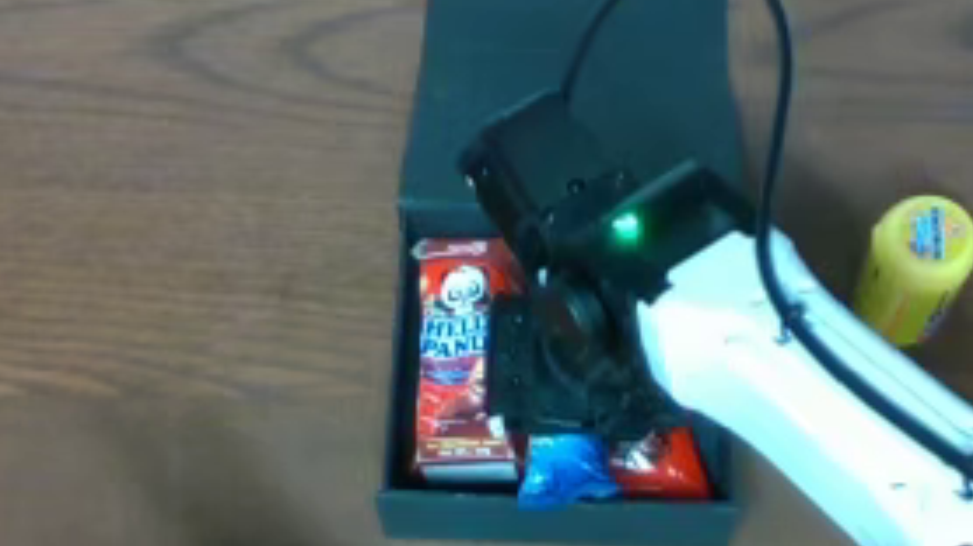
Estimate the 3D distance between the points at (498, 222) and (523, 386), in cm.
10.3
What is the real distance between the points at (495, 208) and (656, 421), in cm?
14.9
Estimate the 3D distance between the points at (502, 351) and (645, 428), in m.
0.081
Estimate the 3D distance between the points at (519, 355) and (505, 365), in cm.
0.9
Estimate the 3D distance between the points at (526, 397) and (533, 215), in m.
0.118
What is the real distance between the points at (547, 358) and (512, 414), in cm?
3.7
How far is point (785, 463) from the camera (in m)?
0.587
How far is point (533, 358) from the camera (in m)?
0.797
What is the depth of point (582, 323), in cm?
62.7
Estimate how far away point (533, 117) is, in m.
0.687
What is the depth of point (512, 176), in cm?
69.9
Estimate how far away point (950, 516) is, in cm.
50.6
